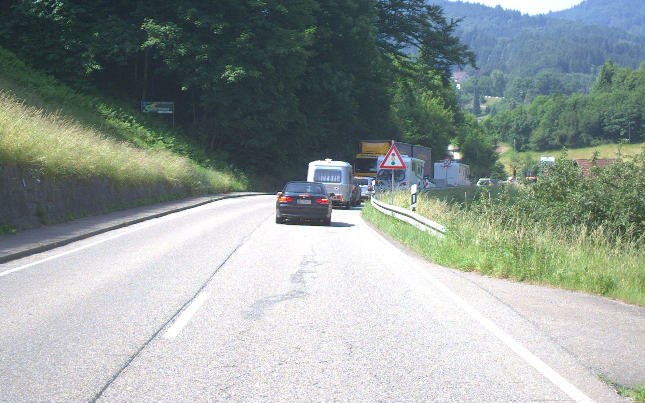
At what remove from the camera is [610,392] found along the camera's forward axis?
8363 mm

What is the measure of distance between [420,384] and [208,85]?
204 ft

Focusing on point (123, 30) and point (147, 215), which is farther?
point (123, 30)

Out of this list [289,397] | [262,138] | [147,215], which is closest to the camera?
[289,397]

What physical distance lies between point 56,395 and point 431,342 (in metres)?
4.08

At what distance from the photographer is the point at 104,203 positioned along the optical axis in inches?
1418

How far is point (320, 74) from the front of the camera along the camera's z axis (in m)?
79.6

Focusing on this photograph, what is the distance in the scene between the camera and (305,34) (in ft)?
230

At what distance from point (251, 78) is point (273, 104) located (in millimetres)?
2124

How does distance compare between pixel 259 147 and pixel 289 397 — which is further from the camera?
pixel 259 147

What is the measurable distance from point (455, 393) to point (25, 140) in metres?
20.3

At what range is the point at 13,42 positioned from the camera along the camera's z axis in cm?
7134

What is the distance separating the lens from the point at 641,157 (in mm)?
29008

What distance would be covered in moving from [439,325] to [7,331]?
4302 mm

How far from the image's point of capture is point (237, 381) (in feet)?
27.9

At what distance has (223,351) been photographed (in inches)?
390

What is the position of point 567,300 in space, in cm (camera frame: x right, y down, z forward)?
(320, 132, 1489)

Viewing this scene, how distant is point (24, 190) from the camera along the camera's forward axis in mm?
26600

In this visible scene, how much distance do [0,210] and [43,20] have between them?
46.3m

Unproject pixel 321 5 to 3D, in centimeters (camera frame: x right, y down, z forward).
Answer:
(5, -1220, 7380)

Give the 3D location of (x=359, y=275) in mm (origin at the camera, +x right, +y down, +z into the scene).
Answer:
(604, 1184, 17616)

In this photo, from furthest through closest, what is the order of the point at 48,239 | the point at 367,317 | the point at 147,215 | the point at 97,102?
the point at 97,102, the point at 147,215, the point at 48,239, the point at 367,317

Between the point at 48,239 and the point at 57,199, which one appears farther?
the point at 57,199
